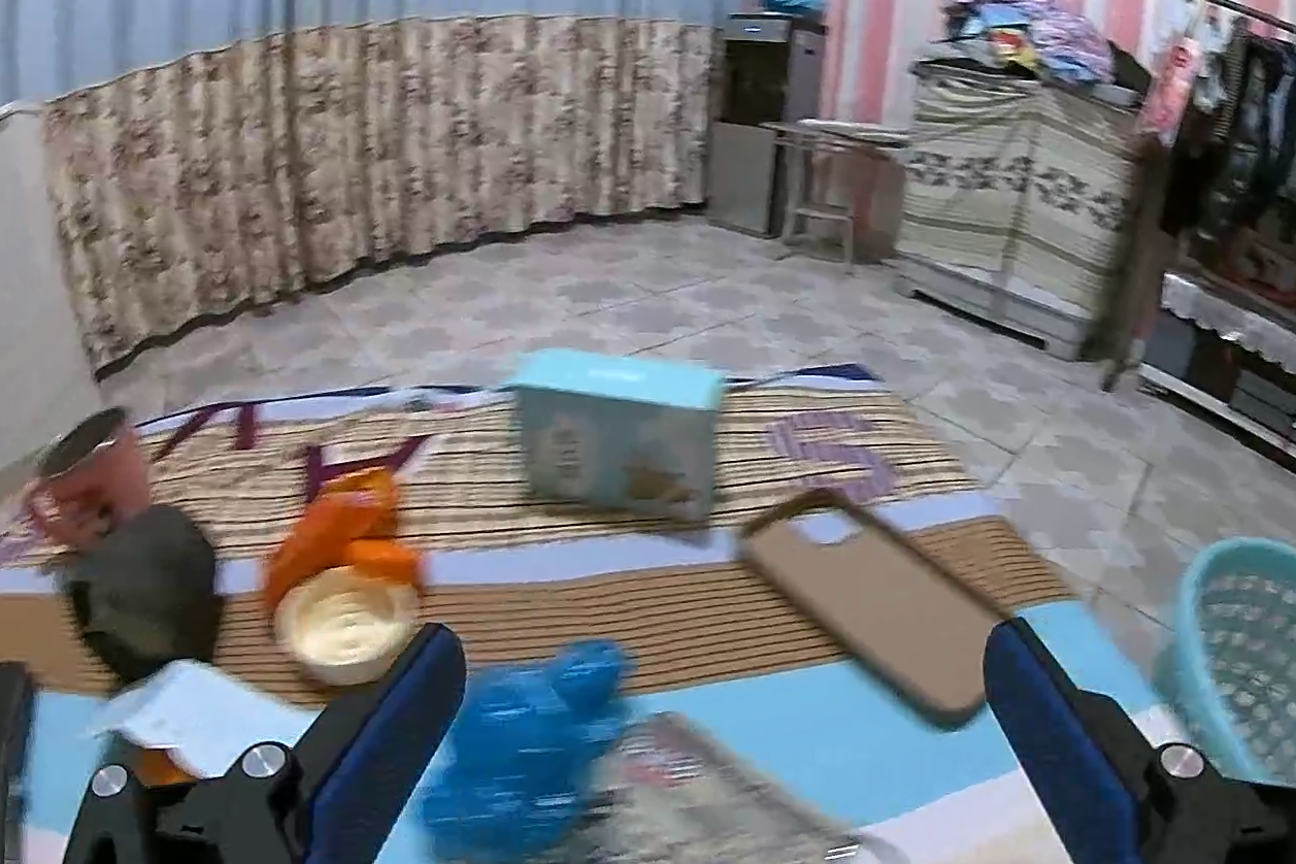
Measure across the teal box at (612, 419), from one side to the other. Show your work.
Actual span ~ 8.6 cm
Edges: (602, 515), (620, 357)
Apparent span = sqrt((620 - 602)**2 + (515 - 357)**2) = 159 px
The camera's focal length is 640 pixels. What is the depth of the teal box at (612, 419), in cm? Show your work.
Distance = focal length * actual span / apparent span = 640 * 8.6 / 159 = 34.6 cm
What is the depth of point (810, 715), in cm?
24.2
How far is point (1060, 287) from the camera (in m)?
1.80
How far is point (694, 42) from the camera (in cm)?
253.2
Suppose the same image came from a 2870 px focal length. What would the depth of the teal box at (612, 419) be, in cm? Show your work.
Distance = focal length * actual span / apparent span = 2870 * 8.6 / 159 = 155.2 cm
